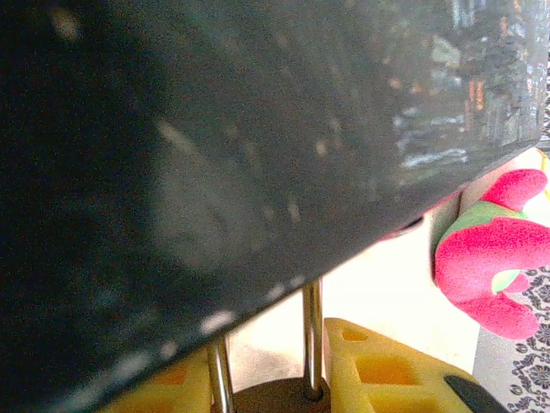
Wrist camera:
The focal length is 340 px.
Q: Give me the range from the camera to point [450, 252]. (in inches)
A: roughly 10.8 inches
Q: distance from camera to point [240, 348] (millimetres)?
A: roughly 138 millimetres
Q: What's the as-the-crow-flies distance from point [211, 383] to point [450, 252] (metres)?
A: roughly 0.265 metres
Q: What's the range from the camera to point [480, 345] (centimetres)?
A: roughly 52.8 centimetres
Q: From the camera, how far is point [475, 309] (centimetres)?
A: roughly 28.0 centimetres
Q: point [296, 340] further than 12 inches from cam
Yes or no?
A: no
